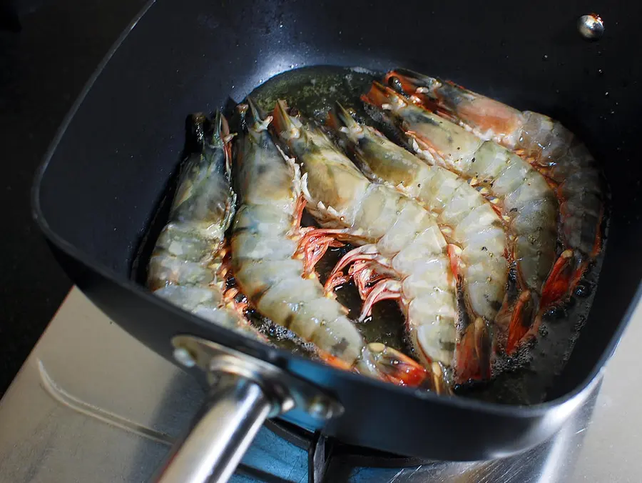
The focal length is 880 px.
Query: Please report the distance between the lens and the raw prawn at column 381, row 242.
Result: It's about 39.5 centimetres away.
